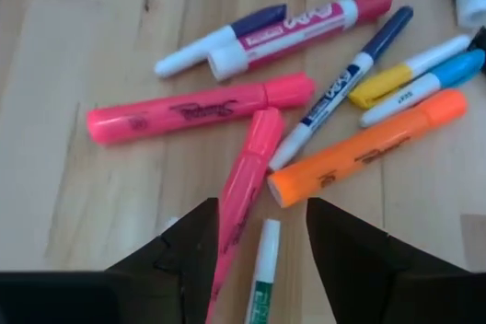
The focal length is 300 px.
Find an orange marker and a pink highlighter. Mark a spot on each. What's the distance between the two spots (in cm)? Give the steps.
Orange marker: pixel (295, 182), depth ≈ 14.9 cm
Pink highlighter: pixel (122, 122), depth ≈ 15.5 cm
Difference in the image plane ≈ 9.3 cm
Depth difference = 15.5 - 14.9 = 0.6 cm
Total distance = √(difference in the image plane² + depth difference²) = √(9.3² + 0.6²) = 9.3 cm
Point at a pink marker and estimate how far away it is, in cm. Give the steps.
Pixel: (283, 38)
Edges: (296, 17), (307, 43)
Span in pixels = √((307 - 296)² + (43 - 17)²) = 28 px
Actual span ≈ 1.6 cm
Distance = focal length · actual span / span in pixels = 300 · 1.6 / 28 = 17.1 cm
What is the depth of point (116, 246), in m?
0.15
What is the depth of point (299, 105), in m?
0.17
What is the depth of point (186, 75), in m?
0.18
